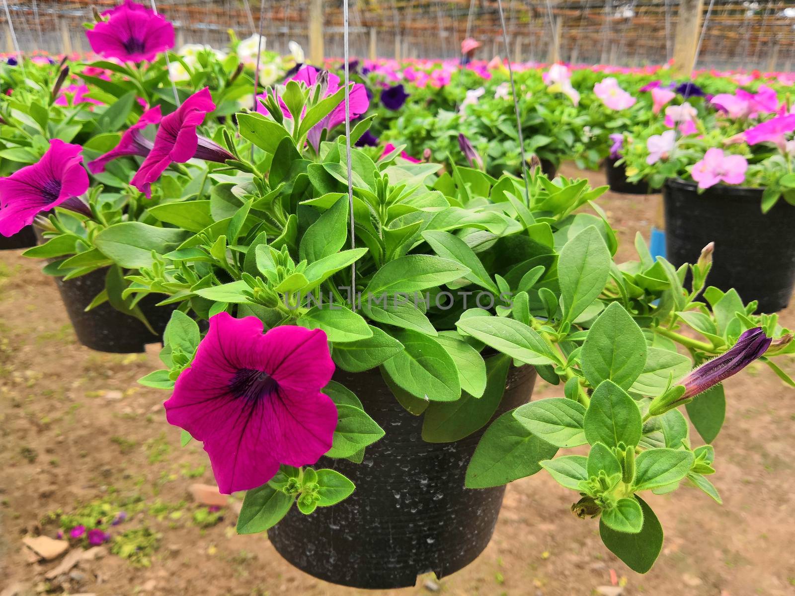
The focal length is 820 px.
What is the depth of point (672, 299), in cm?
51.9
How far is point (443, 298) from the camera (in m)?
0.490
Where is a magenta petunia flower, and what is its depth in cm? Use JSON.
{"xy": [257, 400], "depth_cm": 38.0}
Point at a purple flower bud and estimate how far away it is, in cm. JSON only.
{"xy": [727, 363], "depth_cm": 38.3}
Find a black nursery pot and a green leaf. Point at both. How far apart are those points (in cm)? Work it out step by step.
Black nursery pot: at (399, 501), depth: about 50.2 cm
Green leaf: at (413, 275), depth: about 42.3 cm
Gap across the image: about 13.7 cm
Depth gap = 50.2 - 42.3 = 7.9 cm
Total distance = sqrt(gap across the image^2 + depth gap^2) = sqrt(13.7^2 + 7.9^2) = 15.8 cm
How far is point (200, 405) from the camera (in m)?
0.370
